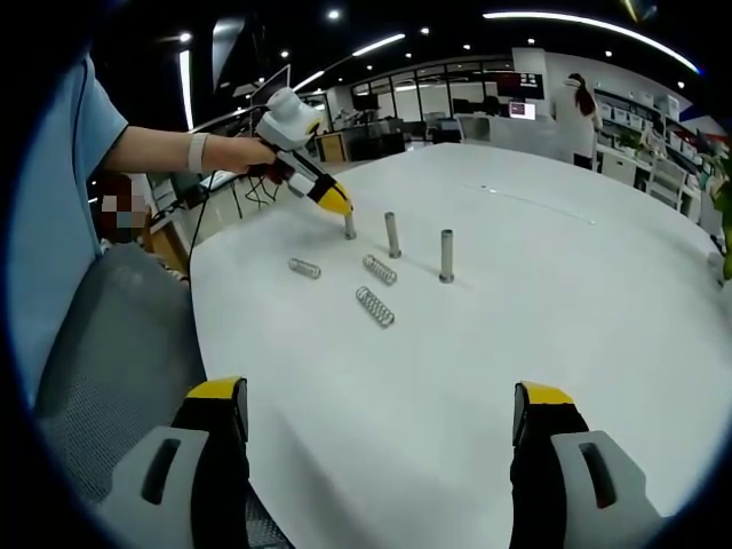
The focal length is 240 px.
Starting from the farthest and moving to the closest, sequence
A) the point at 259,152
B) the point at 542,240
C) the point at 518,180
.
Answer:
1. the point at 518,180
2. the point at 542,240
3. the point at 259,152

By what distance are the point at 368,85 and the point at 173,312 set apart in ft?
21.064

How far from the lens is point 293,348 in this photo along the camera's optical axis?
21.9cm

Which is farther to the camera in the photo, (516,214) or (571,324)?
(516,214)

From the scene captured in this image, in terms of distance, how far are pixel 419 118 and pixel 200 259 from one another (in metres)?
5.848

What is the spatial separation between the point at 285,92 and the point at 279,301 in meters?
0.267

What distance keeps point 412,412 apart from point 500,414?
0.065 m

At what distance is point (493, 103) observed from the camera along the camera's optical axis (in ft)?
5.987

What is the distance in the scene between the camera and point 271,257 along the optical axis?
37.2 cm

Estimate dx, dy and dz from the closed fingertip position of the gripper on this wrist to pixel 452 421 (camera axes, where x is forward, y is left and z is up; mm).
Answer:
(17, -49, -37)

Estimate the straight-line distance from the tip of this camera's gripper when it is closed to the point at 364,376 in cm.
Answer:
6.3

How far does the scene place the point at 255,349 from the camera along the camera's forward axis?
8.79 inches

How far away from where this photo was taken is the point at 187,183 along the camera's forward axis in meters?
4.089

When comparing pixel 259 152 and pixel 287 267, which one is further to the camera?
pixel 287 267

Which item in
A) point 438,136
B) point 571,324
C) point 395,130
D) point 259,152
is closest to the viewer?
point 571,324

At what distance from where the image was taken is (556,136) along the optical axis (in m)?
0.745

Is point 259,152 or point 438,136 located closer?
point 259,152

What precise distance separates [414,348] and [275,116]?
1.015 feet

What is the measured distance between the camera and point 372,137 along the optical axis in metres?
4.477

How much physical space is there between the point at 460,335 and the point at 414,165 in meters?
0.657

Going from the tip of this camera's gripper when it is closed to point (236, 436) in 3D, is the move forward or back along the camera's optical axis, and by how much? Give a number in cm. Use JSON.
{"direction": "back", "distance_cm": 7.6}

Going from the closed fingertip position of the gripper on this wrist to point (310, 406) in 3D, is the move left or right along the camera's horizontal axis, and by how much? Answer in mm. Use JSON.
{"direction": "left", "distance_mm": 55}

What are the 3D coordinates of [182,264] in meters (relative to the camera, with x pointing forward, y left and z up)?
(1.630, 1.694, 0.129)

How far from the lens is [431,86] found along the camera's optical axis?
4.243m

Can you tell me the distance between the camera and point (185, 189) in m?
4.132

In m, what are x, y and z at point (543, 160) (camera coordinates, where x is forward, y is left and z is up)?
(0.690, -0.653, 0.461)

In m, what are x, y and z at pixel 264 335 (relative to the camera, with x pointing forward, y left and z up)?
(0.237, 0.119, -0.060)
